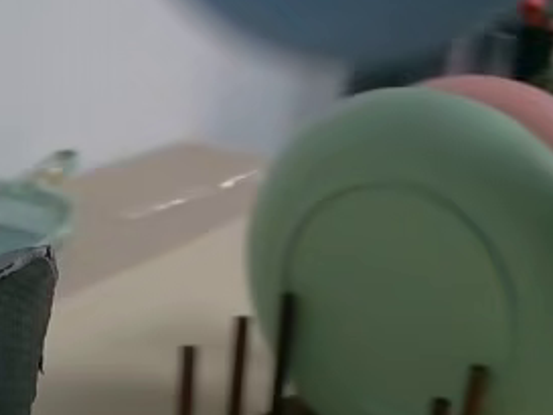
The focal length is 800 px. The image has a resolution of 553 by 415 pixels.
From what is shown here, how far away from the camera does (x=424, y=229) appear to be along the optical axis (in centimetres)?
34.9

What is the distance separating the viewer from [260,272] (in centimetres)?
40.7

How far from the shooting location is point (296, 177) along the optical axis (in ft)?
1.250

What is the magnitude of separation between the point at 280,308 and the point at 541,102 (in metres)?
0.160

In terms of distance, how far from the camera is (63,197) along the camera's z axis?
74.6 cm

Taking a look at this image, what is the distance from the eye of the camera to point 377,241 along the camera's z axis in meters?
0.364

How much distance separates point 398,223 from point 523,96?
0.094 metres

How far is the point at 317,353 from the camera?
0.399m

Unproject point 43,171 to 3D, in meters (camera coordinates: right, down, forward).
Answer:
(-0.238, -0.037, 0.813)

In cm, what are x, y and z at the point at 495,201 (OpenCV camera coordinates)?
(8.9, -0.2, 32.9)

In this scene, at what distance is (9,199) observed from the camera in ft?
2.303

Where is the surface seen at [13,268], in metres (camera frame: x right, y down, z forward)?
(-0.029, 0.007, 0.088)

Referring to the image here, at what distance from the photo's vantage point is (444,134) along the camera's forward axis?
33.2 cm

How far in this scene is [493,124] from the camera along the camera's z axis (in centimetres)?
32.5
